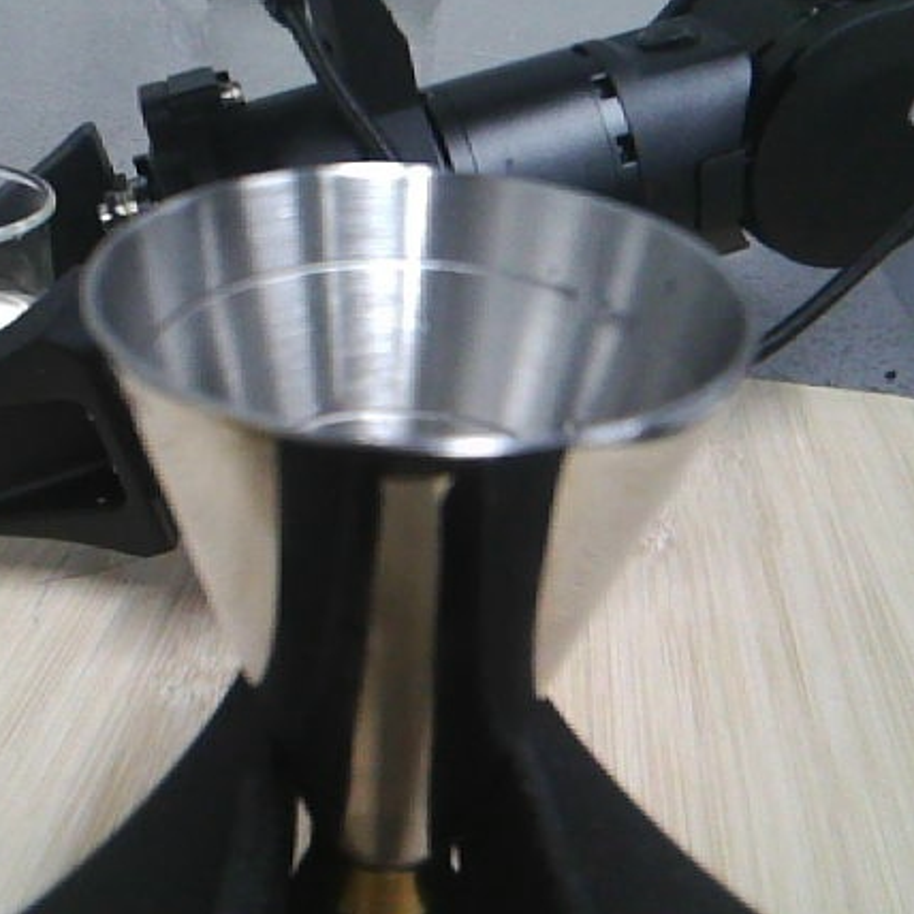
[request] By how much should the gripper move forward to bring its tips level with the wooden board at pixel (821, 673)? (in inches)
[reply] 3.2 in
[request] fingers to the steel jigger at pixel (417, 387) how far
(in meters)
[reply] 0.041 m
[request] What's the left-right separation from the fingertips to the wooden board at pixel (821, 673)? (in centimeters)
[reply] 8.8 cm right
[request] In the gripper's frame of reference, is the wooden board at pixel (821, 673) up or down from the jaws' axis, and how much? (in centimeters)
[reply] 4.8 cm down
